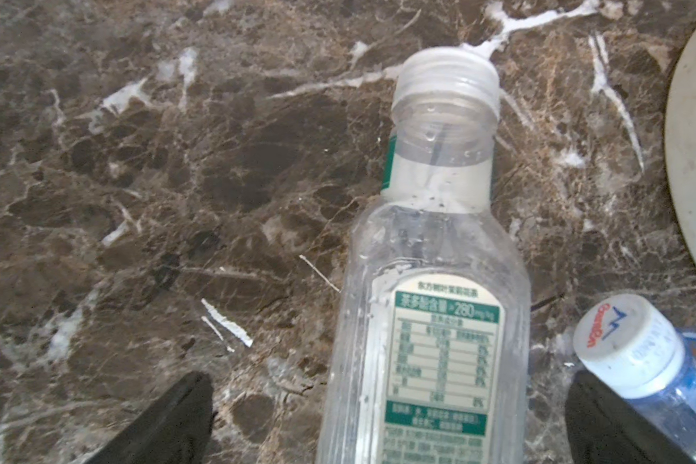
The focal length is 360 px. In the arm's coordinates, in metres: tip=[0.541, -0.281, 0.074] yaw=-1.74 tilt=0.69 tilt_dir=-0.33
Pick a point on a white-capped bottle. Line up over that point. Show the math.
White-capped bottle: pixel (425, 406)
Spot straight below the gripper: (384, 396)
Offset right in the image ~ 0.009 m
Offset up in the image ~ -0.001 m
Image right, in the arm's axes = (cos(yaw), sin(yaw)) = (cos(-1.74), sin(-1.74)) = (-0.168, -0.986)
Image up, in the arm's axes = (-sin(yaw), cos(yaw)) = (0.986, -0.168)
Move = offset right * image right + offset up * image up = 0.009 * (-0.168, -0.986) + (-0.001) * (0.986, -0.168) = (-0.002, -0.009) m
Target = tip + move = (0.541, -0.281) + (-0.002, -0.009) = (0.539, -0.290) m
Distance to move = sqrt((-0.002)**2 + (-0.009)**2) = 0.009 m
Lined up to begin with (within 0.02 m)? 0.009 < 0.02, so yes
